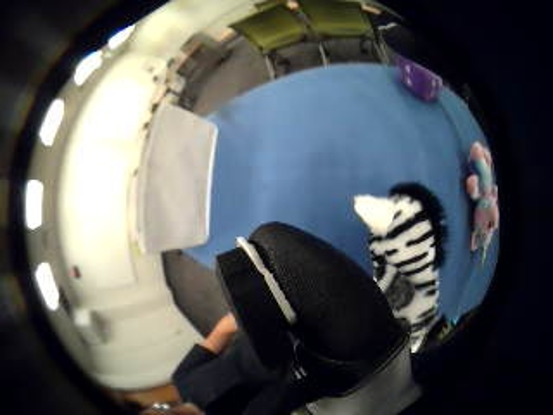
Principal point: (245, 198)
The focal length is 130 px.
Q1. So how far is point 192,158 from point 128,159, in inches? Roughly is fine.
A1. about 115 in

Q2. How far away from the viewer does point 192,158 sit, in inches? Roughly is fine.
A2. about 11 in

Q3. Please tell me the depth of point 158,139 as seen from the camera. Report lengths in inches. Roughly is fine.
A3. about 9 in

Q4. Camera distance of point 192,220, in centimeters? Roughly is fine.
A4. about 29 cm

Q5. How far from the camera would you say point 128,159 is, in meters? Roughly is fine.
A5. about 2.07 m

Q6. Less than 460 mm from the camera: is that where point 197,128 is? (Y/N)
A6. Y

